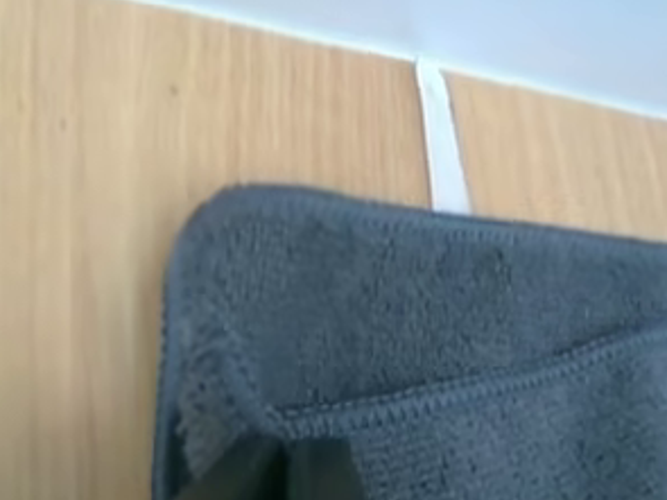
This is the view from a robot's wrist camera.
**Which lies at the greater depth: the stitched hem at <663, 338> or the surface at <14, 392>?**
the stitched hem at <663, 338>

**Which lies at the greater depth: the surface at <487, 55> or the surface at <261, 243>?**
the surface at <487, 55>

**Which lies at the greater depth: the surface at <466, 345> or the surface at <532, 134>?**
the surface at <532, 134>

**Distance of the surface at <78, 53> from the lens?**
~16.3 cm

